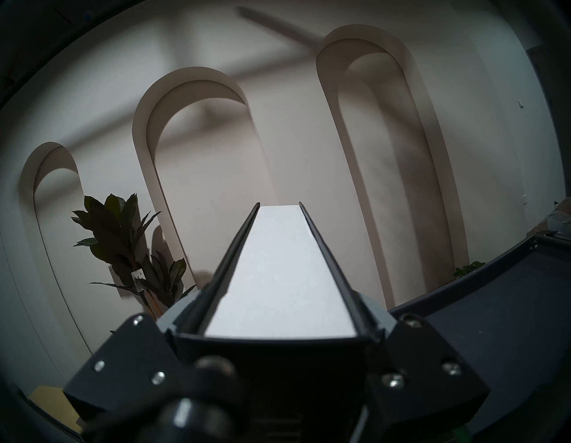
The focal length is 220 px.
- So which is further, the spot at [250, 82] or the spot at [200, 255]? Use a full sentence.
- Between the spot at [250, 82] and the spot at [200, 255], the one lying at greater depth is the spot at [200, 255].
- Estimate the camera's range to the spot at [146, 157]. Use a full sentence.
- Relative to the camera, the spot at [146, 157] sits at a depth of 4.7 ft.
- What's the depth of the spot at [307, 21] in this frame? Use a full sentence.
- The spot at [307, 21] appears at a camera distance of 4.3 ft.
